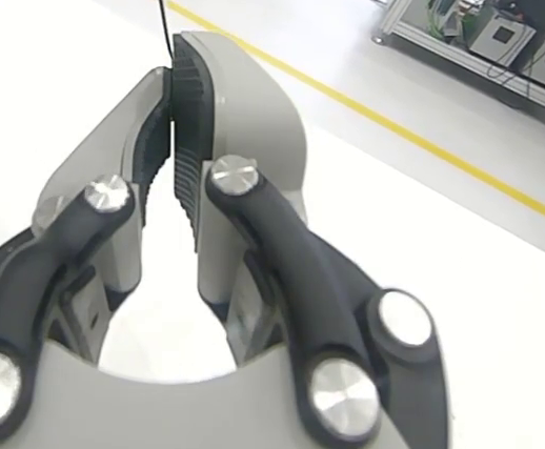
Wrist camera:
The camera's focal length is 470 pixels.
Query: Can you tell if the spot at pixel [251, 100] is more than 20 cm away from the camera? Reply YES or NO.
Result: NO
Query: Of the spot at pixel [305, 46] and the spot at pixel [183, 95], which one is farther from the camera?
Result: spot at pixel [305, 46]
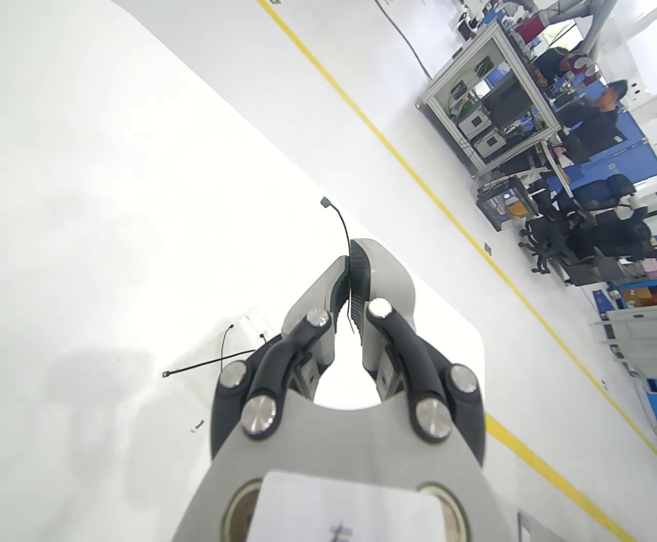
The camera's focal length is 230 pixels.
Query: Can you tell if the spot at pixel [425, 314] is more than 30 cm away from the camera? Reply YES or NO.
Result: YES
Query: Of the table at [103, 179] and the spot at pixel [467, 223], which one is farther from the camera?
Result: spot at pixel [467, 223]
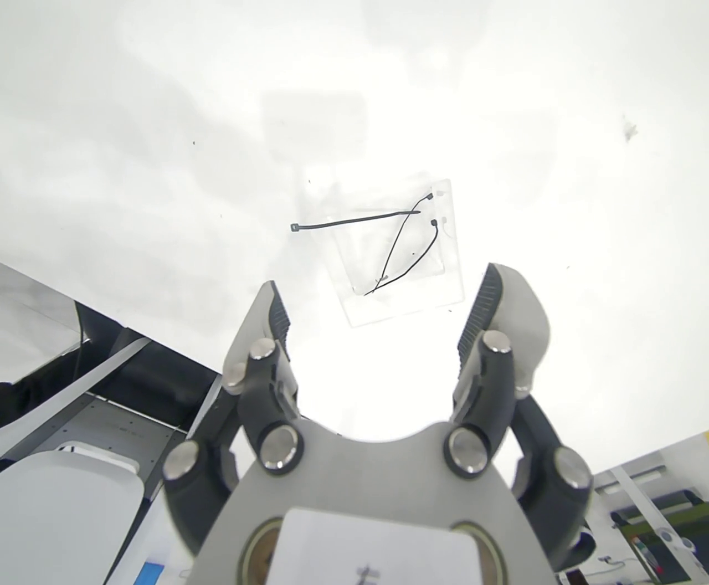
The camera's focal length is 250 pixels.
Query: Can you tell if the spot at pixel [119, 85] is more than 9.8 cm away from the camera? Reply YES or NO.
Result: YES
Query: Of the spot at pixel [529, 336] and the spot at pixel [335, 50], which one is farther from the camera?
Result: spot at pixel [335, 50]
